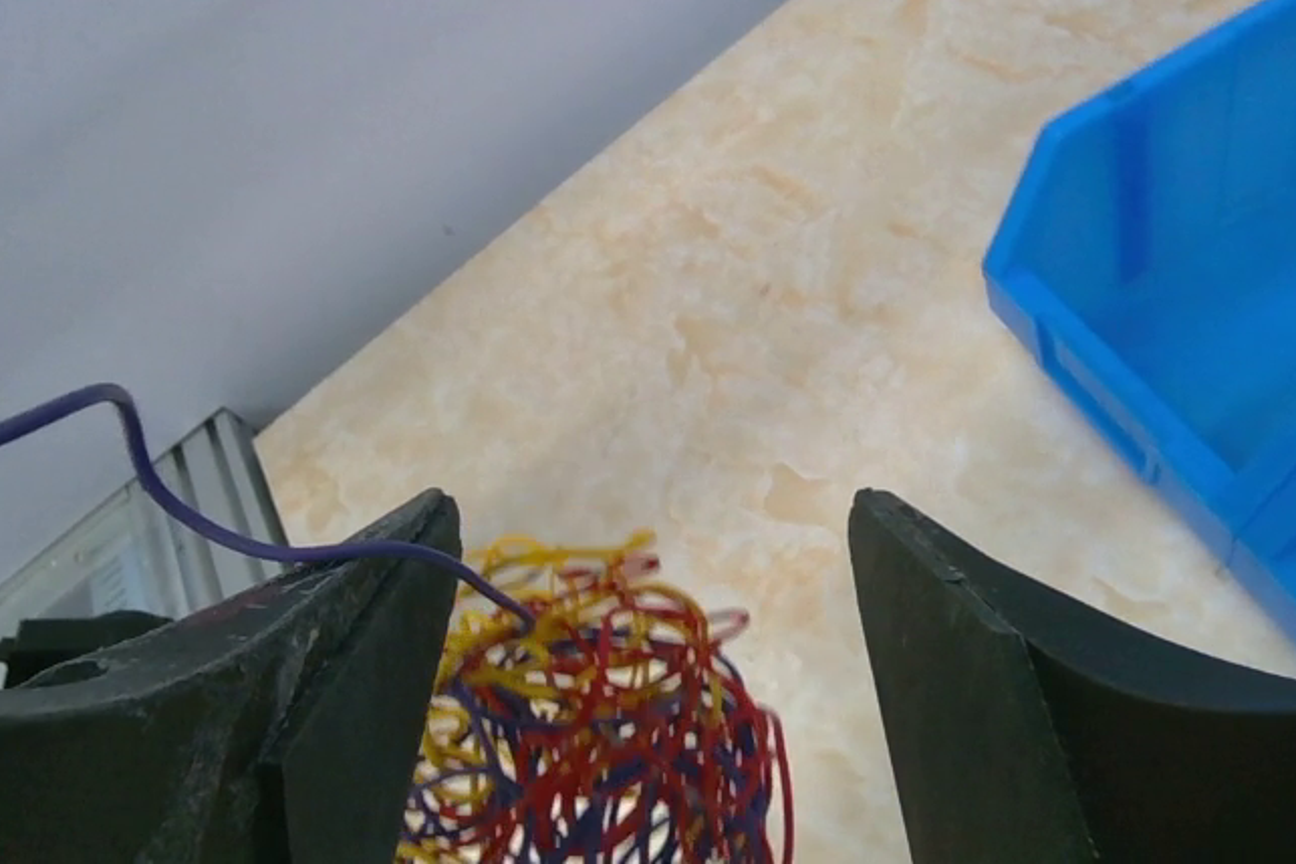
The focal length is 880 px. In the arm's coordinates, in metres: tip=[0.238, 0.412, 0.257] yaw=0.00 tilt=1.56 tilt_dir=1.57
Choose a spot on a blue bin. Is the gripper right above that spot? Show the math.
Blue bin: pixel (1260, 264)
Spot straight below the gripper: (903, 823)
Gap right in the picture: about 0.198 m
Gap up in the picture: about 0.208 m
Picture right, in the arm's axes = (cos(yaw), sin(yaw)) = (cos(0.00), sin(0.00)) = (1.000, 0.000)
Picture up, in the arm's axes = (-sin(yaw), cos(yaw)) = (0.000, 1.000)
Move = gap right * picture right + gap up * picture up = 0.198 * (1.000, 0.000) + 0.208 * (0.000, 1.000) = (0.198, 0.208) m
Target = tip + move = (0.238, 0.412) + (0.198, 0.208) = (0.436, 0.620) m
Distance to move = sqrt(0.198^2 + 0.208^2) = 0.287 m
Lined up (within 0.02 m)? 0.287 >= 0.02, so no
